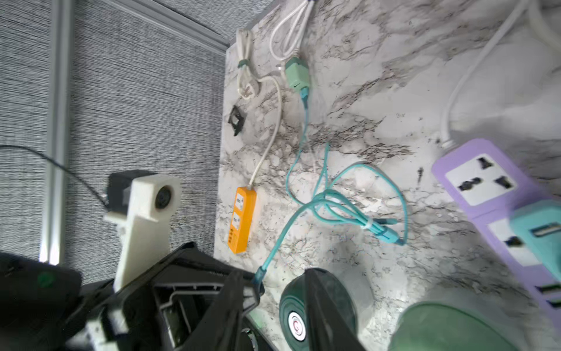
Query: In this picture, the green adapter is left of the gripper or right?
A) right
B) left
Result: A) right
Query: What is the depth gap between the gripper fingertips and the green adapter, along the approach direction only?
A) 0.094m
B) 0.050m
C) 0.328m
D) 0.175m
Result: C) 0.328m
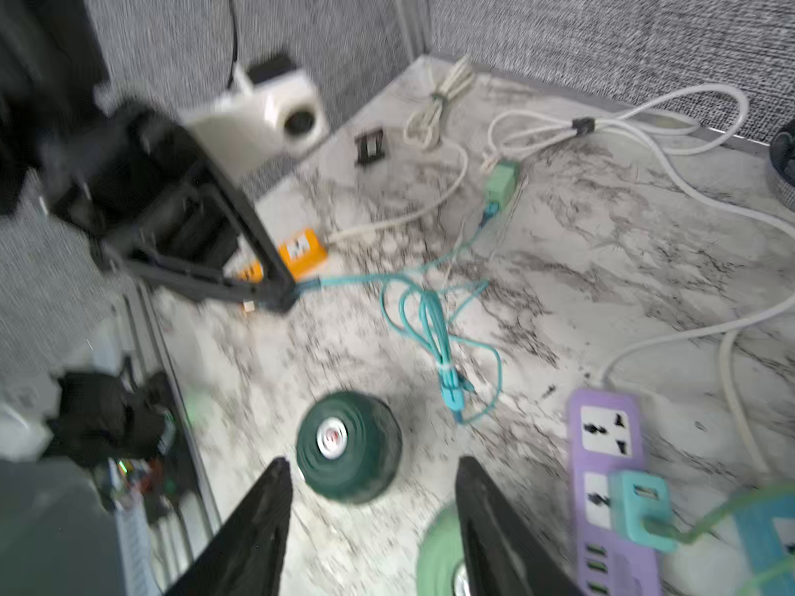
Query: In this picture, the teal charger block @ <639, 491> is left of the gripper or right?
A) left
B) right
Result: B) right
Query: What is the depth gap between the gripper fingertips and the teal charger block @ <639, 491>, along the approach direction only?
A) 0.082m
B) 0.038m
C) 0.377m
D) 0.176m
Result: A) 0.082m
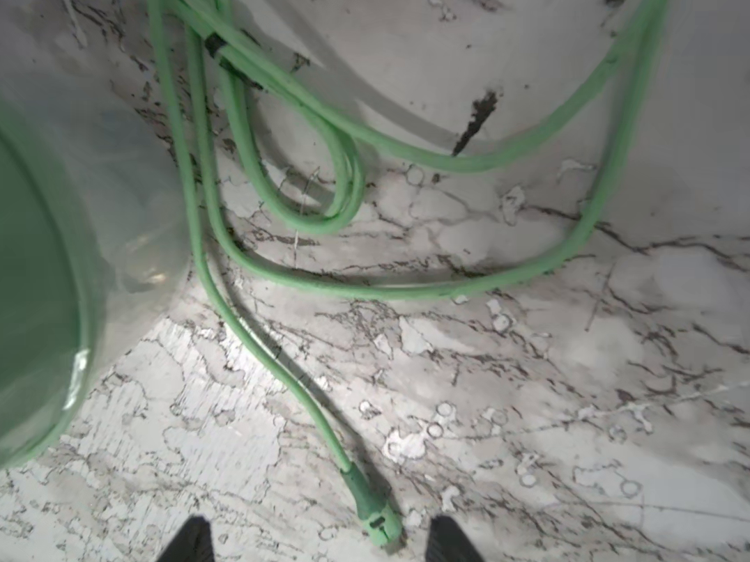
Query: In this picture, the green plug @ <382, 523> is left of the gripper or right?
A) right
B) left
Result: A) right
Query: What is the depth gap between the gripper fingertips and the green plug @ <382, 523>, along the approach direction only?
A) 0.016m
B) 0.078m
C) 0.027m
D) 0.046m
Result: D) 0.046m
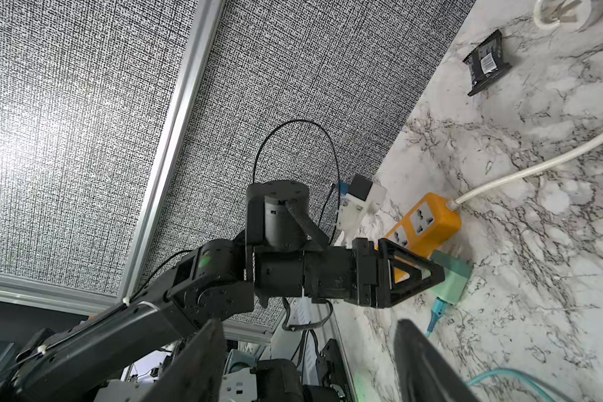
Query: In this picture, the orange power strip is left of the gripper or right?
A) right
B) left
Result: A) right
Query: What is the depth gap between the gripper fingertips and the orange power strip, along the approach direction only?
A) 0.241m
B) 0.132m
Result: A) 0.241m
